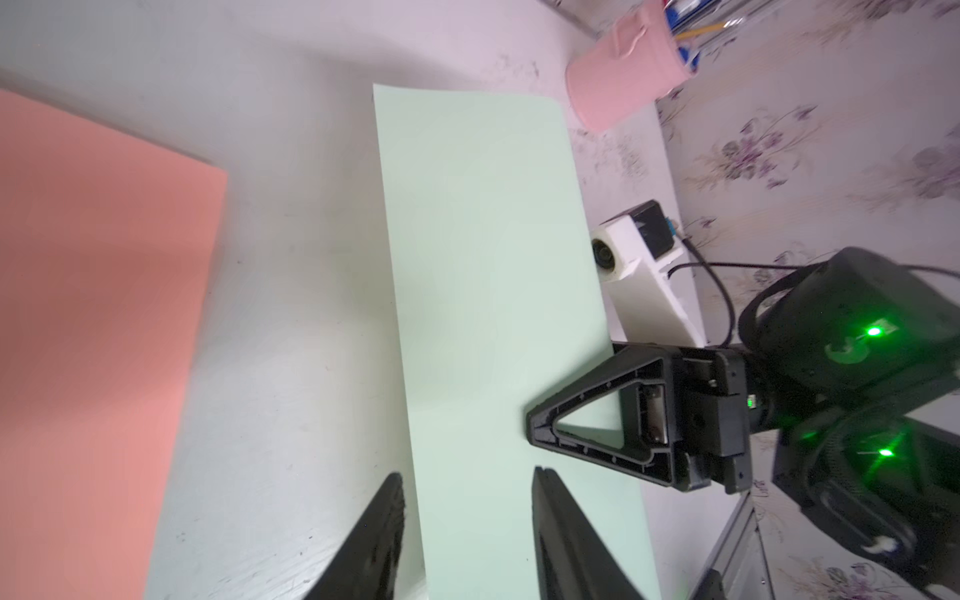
Suppose a hand presses on the camera-view left side of the pink cup and shoves it sideways; will the pink cup go away from the gripper or toward the gripper?
[A] away from the gripper [B] toward the gripper
=> [A]
If the gripper swept sideways toward the pink cup, which of its sides, right or left, would the gripper reach last, as seen from the camera?
[A] right [B] left
=> [A]
